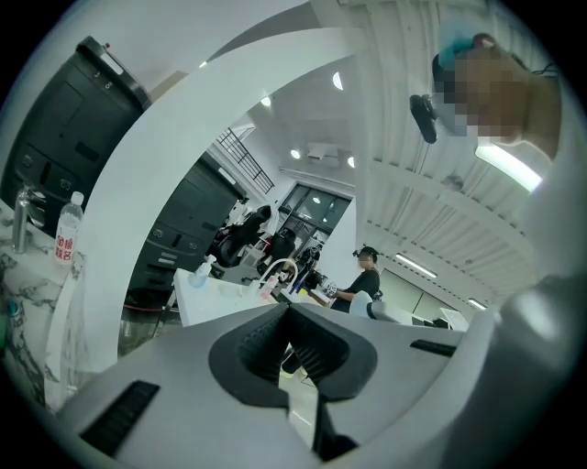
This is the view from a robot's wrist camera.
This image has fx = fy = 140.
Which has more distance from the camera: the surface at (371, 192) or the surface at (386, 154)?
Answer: the surface at (371, 192)
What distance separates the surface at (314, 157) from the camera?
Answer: 5.20 m
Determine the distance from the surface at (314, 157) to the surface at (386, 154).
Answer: 4.31 m
